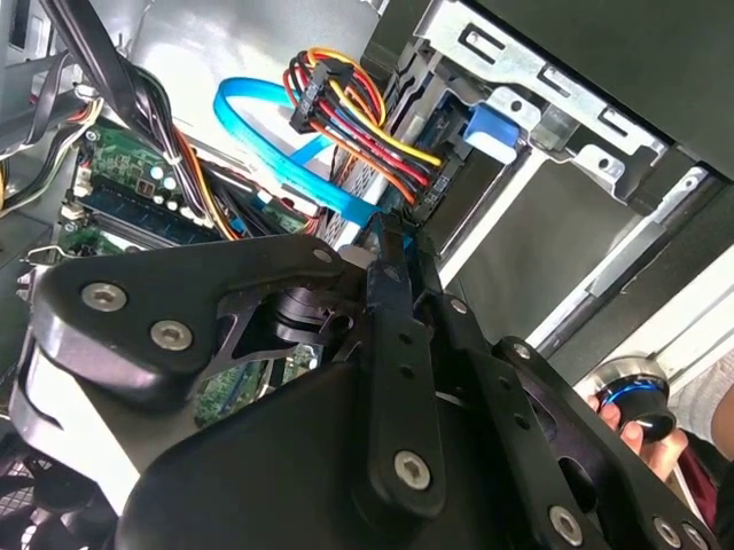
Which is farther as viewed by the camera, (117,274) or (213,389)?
(213,389)

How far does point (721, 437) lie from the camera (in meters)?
0.62

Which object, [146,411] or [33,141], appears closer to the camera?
[146,411]

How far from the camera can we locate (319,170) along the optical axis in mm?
303

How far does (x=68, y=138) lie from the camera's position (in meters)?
0.27

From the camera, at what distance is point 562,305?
164mm

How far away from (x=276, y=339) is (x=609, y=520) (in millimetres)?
76

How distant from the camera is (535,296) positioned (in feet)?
0.71

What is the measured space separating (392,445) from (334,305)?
4.9 centimetres

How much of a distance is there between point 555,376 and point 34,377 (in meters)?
0.11

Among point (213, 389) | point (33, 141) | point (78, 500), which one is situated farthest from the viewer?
point (213, 389)

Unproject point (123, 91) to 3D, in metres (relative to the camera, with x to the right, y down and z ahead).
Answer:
(-0.095, -0.072, 0.177)

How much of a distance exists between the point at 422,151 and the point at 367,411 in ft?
0.33

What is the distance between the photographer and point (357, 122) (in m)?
0.14

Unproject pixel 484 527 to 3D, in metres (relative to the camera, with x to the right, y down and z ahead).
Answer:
(0.018, 0.038, 0.067)

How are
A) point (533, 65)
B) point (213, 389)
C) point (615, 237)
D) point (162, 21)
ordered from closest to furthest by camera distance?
point (533, 65) < point (615, 237) < point (162, 21) < point (213, 389)

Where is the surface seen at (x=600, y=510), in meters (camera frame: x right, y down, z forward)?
(0.046, 0.047, 0.088)

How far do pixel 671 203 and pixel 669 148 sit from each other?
0.062 feet

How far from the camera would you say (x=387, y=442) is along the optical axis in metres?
0.07

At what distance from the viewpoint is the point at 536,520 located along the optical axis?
64mm

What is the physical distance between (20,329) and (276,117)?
255 mm

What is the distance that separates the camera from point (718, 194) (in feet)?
0.45

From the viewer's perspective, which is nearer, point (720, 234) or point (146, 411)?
point (146, 411)
